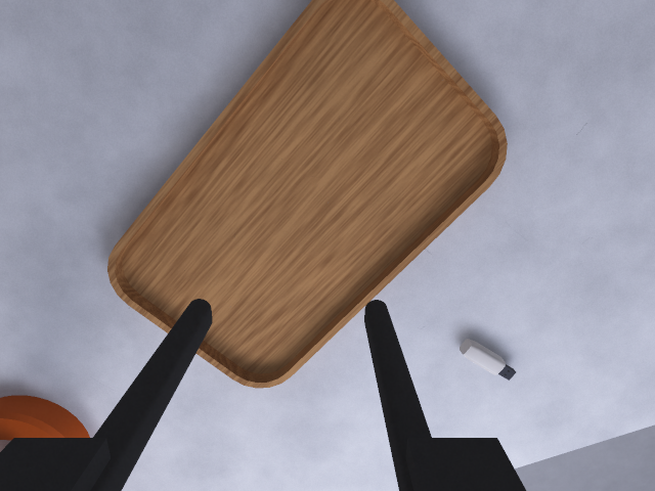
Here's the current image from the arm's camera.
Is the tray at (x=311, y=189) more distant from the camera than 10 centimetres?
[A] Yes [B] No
A

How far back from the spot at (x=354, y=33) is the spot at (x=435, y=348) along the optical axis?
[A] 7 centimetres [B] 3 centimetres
A

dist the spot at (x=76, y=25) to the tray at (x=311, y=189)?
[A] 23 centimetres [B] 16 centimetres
B

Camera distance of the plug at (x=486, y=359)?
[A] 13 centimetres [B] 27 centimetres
B

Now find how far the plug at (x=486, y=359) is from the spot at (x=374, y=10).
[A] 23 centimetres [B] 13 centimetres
A

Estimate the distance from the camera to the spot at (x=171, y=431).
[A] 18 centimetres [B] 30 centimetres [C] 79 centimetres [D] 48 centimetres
B

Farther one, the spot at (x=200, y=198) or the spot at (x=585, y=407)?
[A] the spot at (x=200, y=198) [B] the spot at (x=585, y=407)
B

